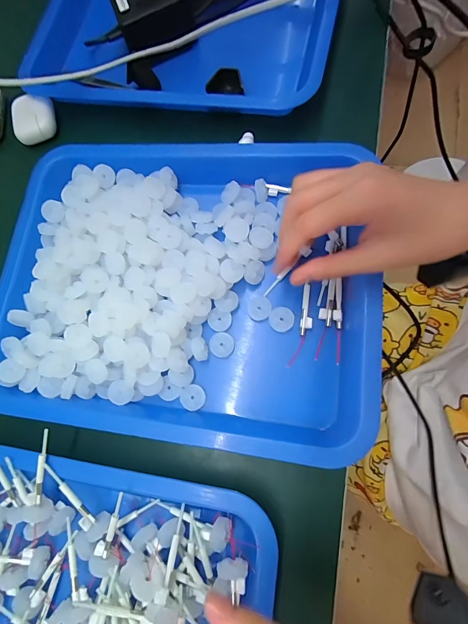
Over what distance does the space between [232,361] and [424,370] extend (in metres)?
0.275

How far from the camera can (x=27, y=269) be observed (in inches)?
11.76

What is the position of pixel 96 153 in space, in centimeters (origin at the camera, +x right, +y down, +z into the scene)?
(-13.4, -15.3, 31.2)

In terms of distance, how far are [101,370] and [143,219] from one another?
13.9 cm

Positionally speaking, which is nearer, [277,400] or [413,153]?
[277,400]

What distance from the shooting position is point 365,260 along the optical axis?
0.222m

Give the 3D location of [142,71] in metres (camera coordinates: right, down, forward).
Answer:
(-0.095, -0.246, 0.333)

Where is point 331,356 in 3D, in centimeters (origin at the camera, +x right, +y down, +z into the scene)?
(7.9, 3.7, 26.9)

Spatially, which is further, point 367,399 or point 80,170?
point 80,170

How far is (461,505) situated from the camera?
344 mm

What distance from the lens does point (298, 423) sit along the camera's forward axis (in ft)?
0.840

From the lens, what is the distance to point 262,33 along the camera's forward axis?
1.236 ft

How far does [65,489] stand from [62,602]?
0.274 feet

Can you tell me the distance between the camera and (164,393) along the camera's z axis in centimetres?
26.8

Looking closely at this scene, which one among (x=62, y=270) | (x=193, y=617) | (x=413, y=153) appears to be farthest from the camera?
(x=413, y=153)

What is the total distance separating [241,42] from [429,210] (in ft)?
1.092

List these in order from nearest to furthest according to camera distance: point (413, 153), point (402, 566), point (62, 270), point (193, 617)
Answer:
point (193, 617) → point (62, 270) → point (402, 566) → point (413, 153)

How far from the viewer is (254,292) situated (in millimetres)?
289

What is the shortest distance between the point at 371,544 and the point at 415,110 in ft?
4.151

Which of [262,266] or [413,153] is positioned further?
[413,153]

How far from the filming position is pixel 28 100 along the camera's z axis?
355mm

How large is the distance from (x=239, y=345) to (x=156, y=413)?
0.091 meters

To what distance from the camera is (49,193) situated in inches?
12.52
